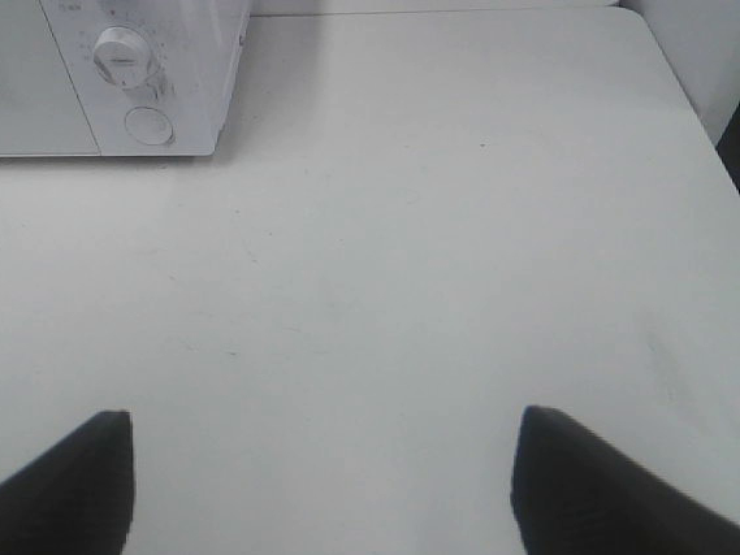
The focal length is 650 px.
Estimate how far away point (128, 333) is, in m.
0.434
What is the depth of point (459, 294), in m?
0.442
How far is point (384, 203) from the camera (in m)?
0.502
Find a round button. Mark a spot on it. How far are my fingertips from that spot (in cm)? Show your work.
Where the fingertips would meet: at (325, 455), depth ≈ 12.0 cm
Round button: at (148, 126), depth ≈ 50.2 cm
Forward = object depth − fingertip depth = 50.2 − 12.0 = 38.2 cm
Right of the fingertips ≈ -13.5 cm
Down from the fingertips ≈ -15.4 cm
Distance = √(forward² + right² + down²) = √(38.2² + (-13.5)² + (-15.4)²) = 43.3 cm
